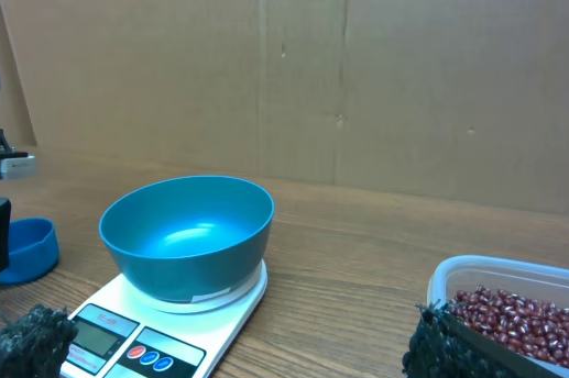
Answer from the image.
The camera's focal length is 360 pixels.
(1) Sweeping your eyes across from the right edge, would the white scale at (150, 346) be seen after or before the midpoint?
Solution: after
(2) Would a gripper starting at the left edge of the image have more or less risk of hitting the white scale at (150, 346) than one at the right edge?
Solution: more
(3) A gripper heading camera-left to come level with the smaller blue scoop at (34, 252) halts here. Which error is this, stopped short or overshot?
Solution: stopped short
